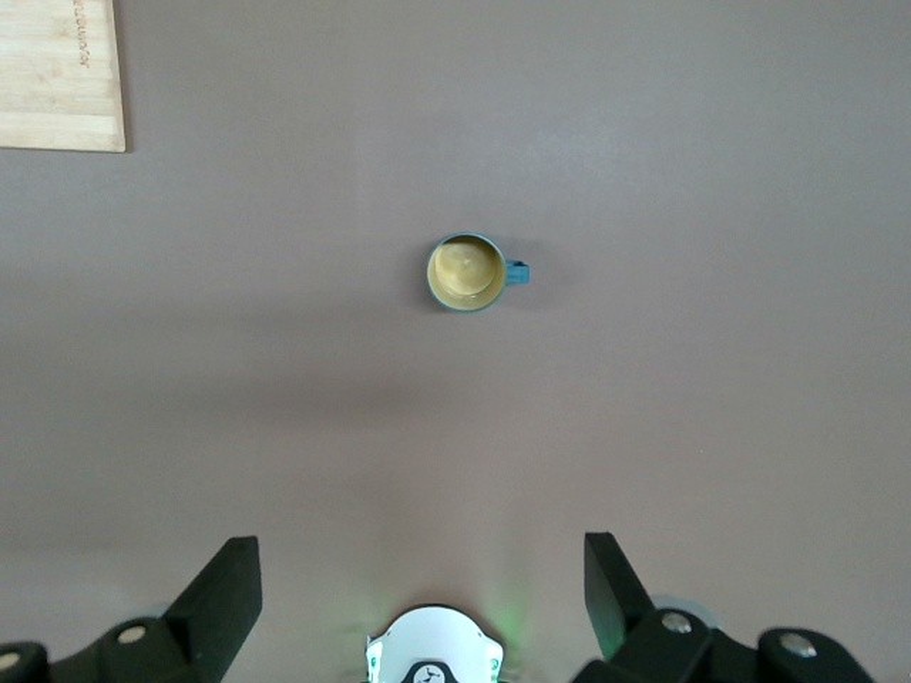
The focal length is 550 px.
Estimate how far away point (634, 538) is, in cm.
72.4
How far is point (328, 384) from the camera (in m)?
0.682
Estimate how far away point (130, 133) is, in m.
0.616
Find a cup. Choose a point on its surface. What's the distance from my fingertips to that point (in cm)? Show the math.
Where the fingertips would meet: at (422, 544), depth ≈ 16.4 cm
Cup: at (470, 271), depth ≈ 64.4 cm
Ahead = object depth - fingertip depth = 64.4 - 16.4 = 48.0 cm
Right of the fingertips ≈ 2.4 cm
Down from the fingertips ≈ -14.5 cm
Straight-line distance = sqrt(ahead^2 + right^2 + down^2) = sqrt(48.0^2 + 2.4^2 + (-14.5)^2) = 50.2 cm
